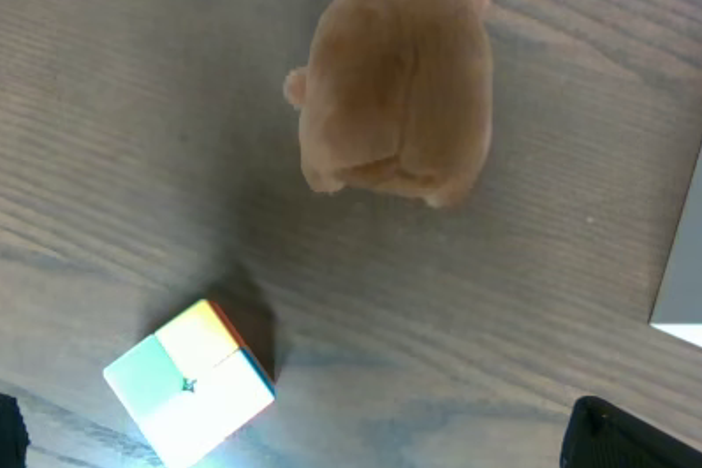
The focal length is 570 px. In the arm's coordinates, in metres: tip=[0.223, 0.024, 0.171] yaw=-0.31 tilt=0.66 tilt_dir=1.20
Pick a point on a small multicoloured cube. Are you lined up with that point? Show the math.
Small multicoloured cube: pixel (189, 380)
Going straight down, the gripper lands at: (266, 376)
Offset right in the image ≈ -0.030 m
Offset up in the image ≈ -0.002 m
Image right, in the arm's axes = (cos(yaw), sin(yaw)) = (cos(-0.31), sin(-0.31)) = (0.952, -0.305)
Image up, in the arm's axes = (-sin(yaw), cos(yaw)) = (0.305, 0.952)
Move = offset right * image right + offset up * image up = -0.030 * (0.952, -0.305) + (-0.002) * (0.305, 0.952) = (-0.029, 0.007) m
New position = tip + move = (0.223, 0.024) + (-0.029, 0.007) = (0.194, 0.031) m
Distance to move = sqrt((-0.029)^2 + 0.007^2) = 0.030 m
Lined up (within 0.02 m)? 0.030 >= 0.02, so no
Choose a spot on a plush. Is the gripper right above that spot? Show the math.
Plush: pixel (389, 92)
Going straight down, the gripper lands at: (266, 376)
Offset right in the image ≈ 0.046 m
Offset up in the image ≈ 0.109 m
Image right, in the arm's axes = (cos(yaw), sin(yaw)) = (cos(-0.31), sin(-0.31)) = (0.952, -0.305)
Image up, in the arm's axes = (-sin(yaw), cos(yaw)) = (0.305, 0.952)
Move = offset right * image right + offset up * image up = 0.046 * (0.952, -0.305) + 0.109 * (0.305, 0.952) = (0.077, 0.090) m
New position = tip + move = (0.223, 0.024) + (0.077, 0.090) = (0.300, 0.114) m
Distance to move = sqrt(0.077^2 + 0.090^2) = 0.118 m
Lined up (within 0.02 m)? 0.118 >= 0.02, so no
